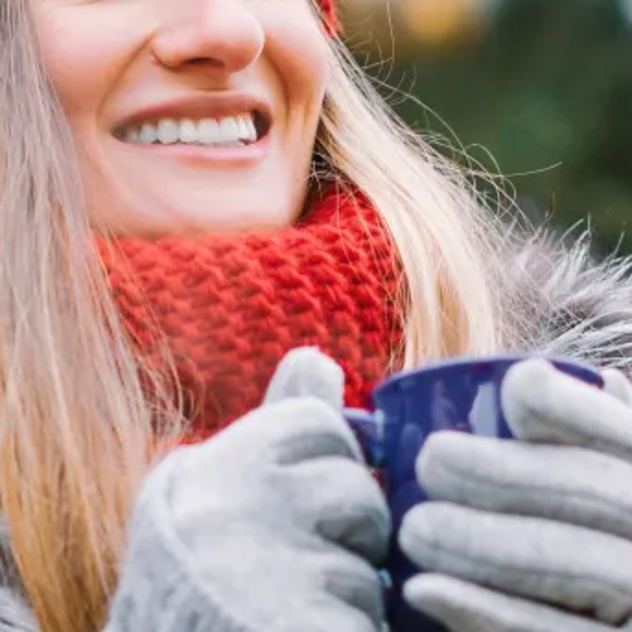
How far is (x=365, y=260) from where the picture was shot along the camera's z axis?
1416 millimetres

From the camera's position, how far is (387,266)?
57.0 inches

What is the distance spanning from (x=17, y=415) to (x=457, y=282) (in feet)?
1.42

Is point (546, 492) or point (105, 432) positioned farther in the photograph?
point (105, 432)

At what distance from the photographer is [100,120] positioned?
4.48 feet

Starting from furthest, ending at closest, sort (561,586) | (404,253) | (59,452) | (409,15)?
(409,15) → (404,253) → (59,452) → (561,586)

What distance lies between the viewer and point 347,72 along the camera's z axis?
65.5 inches

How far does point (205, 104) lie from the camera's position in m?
1.37

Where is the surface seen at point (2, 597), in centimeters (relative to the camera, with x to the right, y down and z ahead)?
(-22, 20, 120)

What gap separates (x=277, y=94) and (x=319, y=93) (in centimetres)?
5

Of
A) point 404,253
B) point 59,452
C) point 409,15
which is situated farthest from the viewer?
point 409,15

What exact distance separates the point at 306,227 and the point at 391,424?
392mm

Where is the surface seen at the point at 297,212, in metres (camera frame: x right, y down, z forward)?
(-0.02, -0.09, 1.51)

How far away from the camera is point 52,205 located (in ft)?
4.28

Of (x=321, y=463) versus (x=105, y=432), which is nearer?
(x=321, y=463)

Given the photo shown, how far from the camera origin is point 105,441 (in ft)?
4.09

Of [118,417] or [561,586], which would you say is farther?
[118,417]

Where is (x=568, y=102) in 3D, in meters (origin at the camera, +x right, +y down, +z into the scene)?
(0.51, -0.43, 3.45)

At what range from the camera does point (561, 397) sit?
0.97 m

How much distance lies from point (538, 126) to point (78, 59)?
6.70 feet

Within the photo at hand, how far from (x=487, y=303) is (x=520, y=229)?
0.56 metres

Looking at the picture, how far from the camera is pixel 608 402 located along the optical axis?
1.00m

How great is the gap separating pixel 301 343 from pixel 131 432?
160 millimetres
